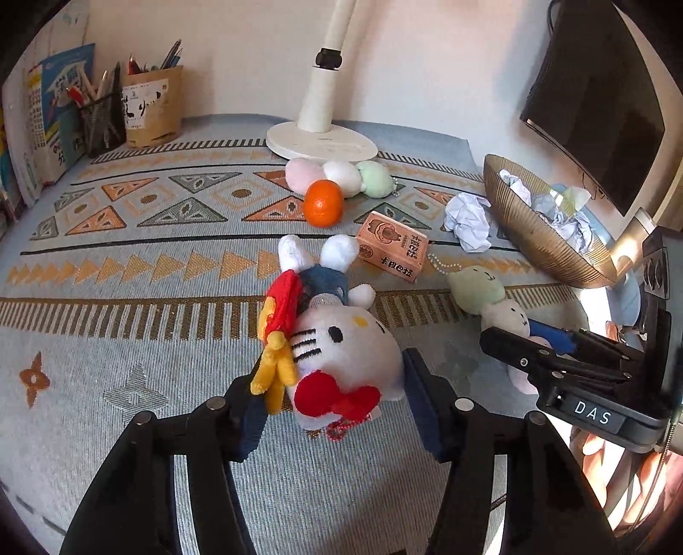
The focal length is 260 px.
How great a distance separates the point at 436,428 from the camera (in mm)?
67

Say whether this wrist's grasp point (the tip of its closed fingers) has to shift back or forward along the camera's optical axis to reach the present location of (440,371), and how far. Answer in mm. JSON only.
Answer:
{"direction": "forward", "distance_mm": 26}

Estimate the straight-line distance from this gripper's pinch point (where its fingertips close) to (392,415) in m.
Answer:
0.05

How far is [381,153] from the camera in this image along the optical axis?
37.5 centimetres

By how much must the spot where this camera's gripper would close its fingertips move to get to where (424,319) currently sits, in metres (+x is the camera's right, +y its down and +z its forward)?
(0.063, -0.010, 0.052)

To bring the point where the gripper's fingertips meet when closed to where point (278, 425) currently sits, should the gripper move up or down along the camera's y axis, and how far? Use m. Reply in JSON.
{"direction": "down", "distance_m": 0.037}

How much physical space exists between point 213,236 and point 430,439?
0.644ft

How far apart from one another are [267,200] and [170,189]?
0.11 meters

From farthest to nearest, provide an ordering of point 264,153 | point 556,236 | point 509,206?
1. point 264,153
2. point 509,206
3. point 556,236

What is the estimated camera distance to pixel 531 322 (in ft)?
0.54

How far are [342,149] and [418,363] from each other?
0.968 ft

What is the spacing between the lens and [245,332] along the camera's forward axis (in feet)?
0.48

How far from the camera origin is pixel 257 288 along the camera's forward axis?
16.8cm

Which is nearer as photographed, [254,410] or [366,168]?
[254,410]

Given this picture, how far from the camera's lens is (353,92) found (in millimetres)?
358

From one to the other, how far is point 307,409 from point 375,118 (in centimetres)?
47.7

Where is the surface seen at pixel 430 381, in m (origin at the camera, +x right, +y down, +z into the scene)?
(0.033, 0.035, 0.087)

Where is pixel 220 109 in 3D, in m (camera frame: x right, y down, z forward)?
(-0.197, -0.293, 0.333)

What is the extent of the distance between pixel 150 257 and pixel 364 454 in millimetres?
196

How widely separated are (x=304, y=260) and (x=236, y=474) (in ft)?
0.37

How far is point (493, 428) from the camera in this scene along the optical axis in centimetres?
6.1

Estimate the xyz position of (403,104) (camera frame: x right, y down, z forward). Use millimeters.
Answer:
(117, -329, 385)

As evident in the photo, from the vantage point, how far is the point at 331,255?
0.433 ft

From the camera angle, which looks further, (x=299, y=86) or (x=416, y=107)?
(x=416, y=107)

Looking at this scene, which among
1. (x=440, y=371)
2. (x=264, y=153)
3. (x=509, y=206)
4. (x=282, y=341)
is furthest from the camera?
(x=264, y=153)

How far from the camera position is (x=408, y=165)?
14.51 inches

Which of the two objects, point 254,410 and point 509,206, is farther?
point 509,206
